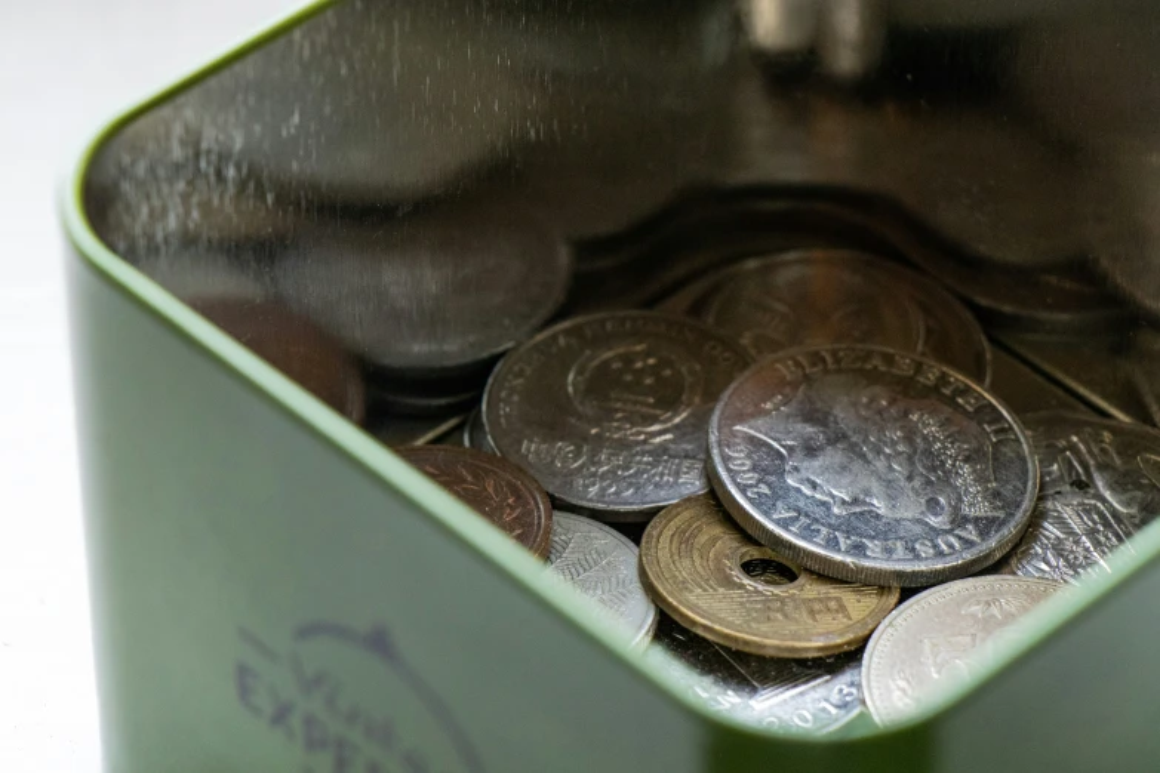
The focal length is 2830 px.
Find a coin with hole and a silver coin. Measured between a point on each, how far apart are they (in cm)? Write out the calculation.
Coin with hole: at (750, 587), depth ≈ 23.4 cm
Silver coin: at (873, 465), depth ≈ 24.6 cm
Difference across the image ≈ 1.5 cm
Depth difference = 24.6 - 23.4 = 1.2 cm
Distance = √(difference across the image² + depth difference²) = √(1.5² + 1.2²) = 1.9 cm
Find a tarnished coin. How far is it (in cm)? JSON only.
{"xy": [902, 282], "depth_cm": 26.9}
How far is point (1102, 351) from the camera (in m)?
0.258
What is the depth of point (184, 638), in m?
0.211
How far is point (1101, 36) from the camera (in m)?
0.249
